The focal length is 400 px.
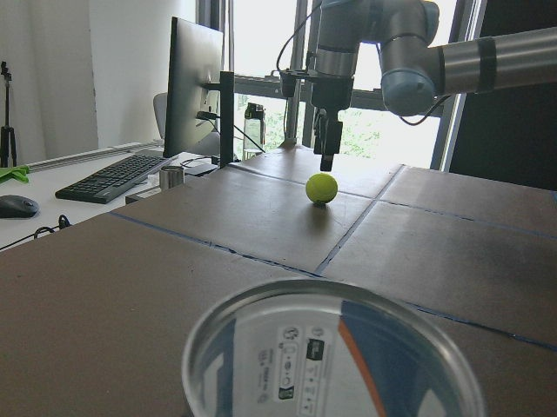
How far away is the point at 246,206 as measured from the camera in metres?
0.81

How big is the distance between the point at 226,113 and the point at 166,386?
0.89 m

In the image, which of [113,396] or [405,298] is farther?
[405,298]

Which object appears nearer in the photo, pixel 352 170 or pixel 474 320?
pixel 474 320

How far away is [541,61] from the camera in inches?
22.49

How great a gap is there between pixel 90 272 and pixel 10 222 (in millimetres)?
480

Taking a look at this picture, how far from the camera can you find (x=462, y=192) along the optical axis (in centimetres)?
102.4

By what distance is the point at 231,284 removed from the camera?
53.7cm

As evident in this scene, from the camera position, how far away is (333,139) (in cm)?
72.1

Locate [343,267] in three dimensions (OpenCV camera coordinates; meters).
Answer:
(0.096, 0.084, 0.605)

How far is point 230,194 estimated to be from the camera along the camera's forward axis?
0.88 meters

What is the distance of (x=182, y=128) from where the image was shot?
41.03 inches

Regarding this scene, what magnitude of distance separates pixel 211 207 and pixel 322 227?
0.22 m

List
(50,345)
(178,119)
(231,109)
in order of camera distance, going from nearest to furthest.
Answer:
(50,345) < (178,119) < (231,109)

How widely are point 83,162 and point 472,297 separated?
126.5 cm

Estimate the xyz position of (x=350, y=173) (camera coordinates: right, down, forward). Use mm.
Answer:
(196, -104, 1113)

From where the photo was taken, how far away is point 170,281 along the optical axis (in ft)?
1.75

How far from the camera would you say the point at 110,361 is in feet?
1.28

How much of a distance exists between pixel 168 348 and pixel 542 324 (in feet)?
1.48

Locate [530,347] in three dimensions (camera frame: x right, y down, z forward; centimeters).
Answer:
(28.6, 15.6, 45.8)

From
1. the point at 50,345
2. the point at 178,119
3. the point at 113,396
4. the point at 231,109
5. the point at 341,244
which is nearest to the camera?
the point at 113,396

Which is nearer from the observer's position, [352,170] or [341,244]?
[341,244]

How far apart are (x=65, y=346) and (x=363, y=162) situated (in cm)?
101.9
